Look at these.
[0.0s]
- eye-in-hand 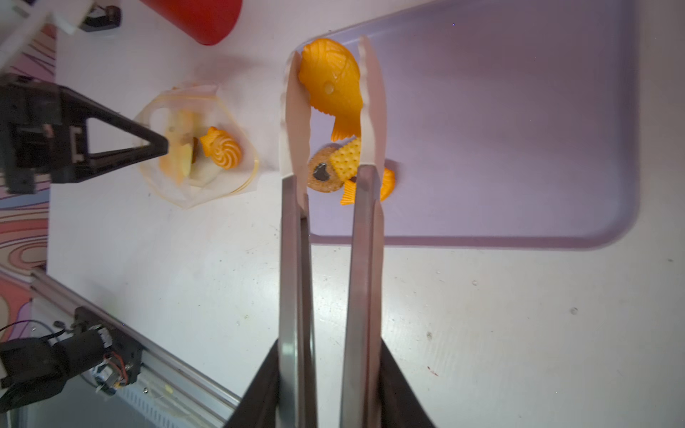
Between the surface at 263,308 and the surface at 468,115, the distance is 328 mm.
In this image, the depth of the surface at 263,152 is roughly 322 mm.
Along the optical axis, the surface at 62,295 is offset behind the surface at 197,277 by 130 mm.
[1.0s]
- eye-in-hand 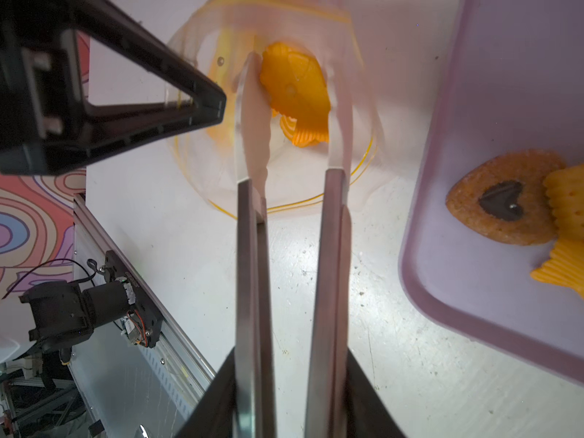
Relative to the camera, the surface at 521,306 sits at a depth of 149 mm.
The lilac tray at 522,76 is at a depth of 141 mm.
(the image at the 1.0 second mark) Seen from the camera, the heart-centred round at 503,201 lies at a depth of 145 mm.
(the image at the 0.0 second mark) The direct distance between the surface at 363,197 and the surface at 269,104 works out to 260 mm.
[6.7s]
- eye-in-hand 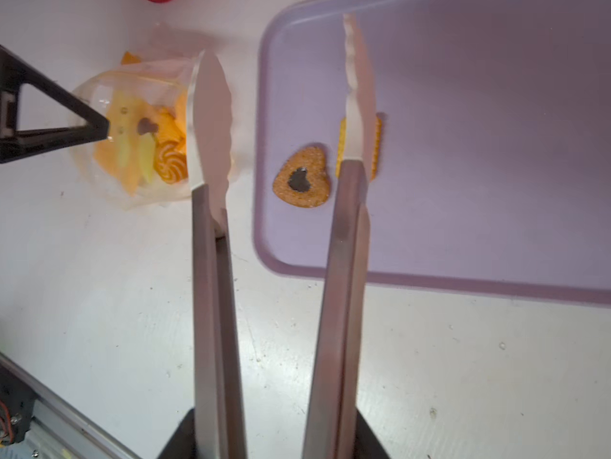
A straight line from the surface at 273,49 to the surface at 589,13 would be 242 mm long.
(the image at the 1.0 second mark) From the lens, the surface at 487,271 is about 158 mm away.
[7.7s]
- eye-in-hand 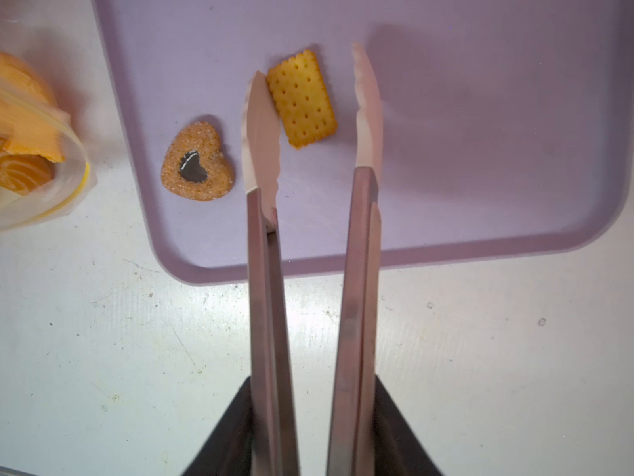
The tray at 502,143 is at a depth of 172 mm.
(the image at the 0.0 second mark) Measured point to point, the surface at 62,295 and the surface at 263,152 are 556 mm apart.
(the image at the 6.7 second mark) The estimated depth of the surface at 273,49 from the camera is 320 mm.
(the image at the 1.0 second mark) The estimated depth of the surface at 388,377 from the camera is 202 mm.
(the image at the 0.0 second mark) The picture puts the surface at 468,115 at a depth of 239 mm.
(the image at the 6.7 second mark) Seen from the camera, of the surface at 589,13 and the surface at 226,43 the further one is the surface at 226,43.
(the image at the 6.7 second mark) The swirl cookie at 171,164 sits 335 mm from the camera.
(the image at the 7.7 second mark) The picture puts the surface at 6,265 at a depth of 234 mm.
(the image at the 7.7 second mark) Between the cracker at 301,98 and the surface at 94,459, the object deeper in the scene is the surface at 94,459.
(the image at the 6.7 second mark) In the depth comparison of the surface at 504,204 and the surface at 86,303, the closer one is the surface at 504,204.
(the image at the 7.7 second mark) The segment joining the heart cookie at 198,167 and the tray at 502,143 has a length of 205 mm.
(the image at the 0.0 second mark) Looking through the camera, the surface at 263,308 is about 331 mm away.
